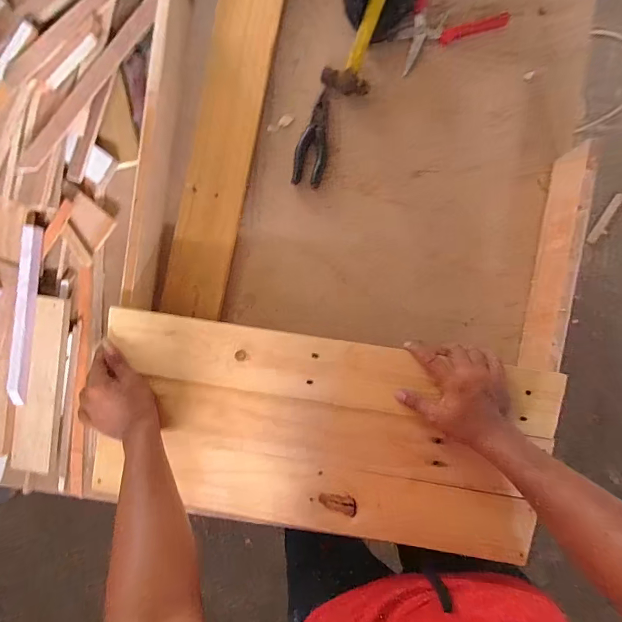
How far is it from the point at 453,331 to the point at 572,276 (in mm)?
175

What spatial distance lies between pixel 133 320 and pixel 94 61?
16.25 inches

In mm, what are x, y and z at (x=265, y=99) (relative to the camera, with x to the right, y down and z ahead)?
(-76, -340, 668)

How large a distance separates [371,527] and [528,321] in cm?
40.3

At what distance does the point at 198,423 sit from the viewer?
1.792 ft

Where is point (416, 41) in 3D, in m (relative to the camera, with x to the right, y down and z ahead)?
(0.165, -0.421, 0.667)

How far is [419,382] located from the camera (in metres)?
0.522

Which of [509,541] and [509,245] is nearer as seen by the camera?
[509,541]

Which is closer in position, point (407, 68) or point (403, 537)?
point (403, 537)

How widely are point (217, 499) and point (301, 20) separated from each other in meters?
0.768

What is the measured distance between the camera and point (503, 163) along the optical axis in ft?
2.152

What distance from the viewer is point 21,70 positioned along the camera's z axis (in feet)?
1.942

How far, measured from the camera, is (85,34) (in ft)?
2.011

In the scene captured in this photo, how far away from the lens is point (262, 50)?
653mm

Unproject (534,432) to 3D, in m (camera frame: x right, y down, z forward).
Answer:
(0.309, 0.170, 0.538)

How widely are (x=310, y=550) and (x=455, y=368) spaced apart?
0.557 meters

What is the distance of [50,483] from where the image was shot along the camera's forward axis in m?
0.631

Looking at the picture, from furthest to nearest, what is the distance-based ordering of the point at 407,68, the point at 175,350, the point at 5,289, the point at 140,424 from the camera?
the point at 407,68
the point at 5,289
the point at 175,350
the point at 140,424

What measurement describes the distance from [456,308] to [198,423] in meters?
0.442

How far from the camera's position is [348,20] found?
0.664m

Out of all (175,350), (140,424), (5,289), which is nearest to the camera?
(140,424)

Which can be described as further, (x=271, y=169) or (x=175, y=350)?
(x=271, y=169)

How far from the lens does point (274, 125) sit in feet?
2.210
